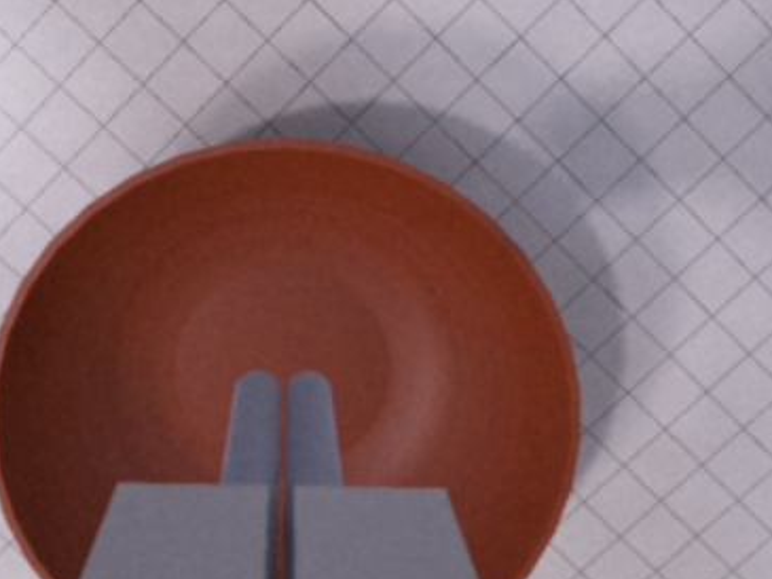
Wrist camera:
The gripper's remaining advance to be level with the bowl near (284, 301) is six inches.
